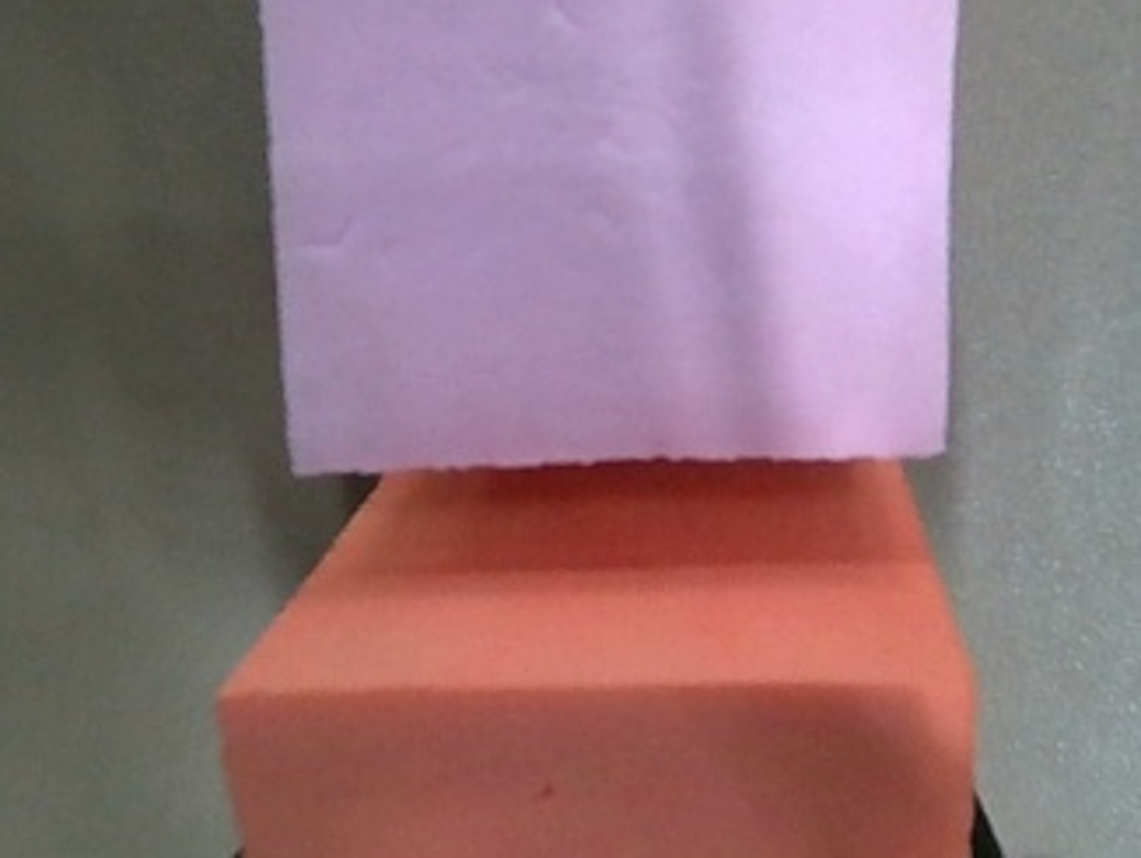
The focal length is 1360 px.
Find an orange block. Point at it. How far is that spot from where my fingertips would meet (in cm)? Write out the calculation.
Where the fingertips would meet: pixel (640, 775), depth ≈ 16.4 cm
Orange block: pixel (600, 747), depth ≈ 10.7 cm
Forward = object depth - fingertip depth = 10.7 - 16.4 = -5.7 cm
Right of the fingertips ≈ 0.1 cm
Down from the fingertips ≈ -2.3 cm
Straight-line distance = √(forward² + right² + down²) = √((-5.7)² + 0.1² + (-2.3)²) = 6.1 cm
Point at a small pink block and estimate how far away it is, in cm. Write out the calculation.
Position in the image: (607, 5)
Opposite edges: (271, 107), (950, 98)
Apparent size = √((950 - 271)² + (107 - 98)²) = 679 px
True size ≈ 5.8 cm
Distance = focal length × true size / apparent size = 1360 × 5.8 / 679 = 11.6 cm
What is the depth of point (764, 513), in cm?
13.6
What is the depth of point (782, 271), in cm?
11.9
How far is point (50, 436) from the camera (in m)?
0.19
